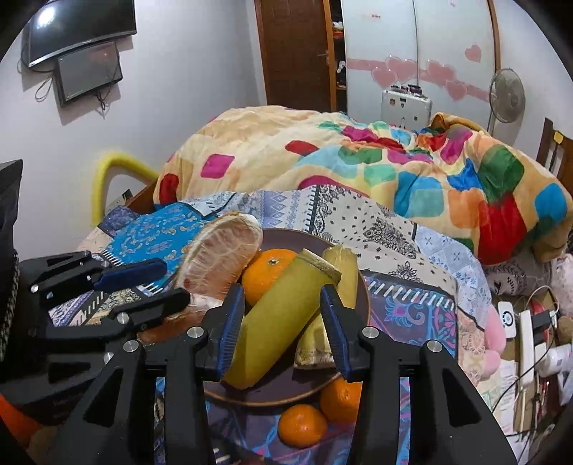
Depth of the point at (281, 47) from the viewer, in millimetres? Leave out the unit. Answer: 1810
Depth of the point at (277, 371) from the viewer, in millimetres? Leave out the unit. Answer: 148
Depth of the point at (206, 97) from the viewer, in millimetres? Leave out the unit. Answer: 1557
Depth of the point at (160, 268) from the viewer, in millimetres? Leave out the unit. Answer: 147
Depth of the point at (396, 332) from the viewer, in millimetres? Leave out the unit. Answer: 167
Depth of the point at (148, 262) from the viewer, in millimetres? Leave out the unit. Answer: 140
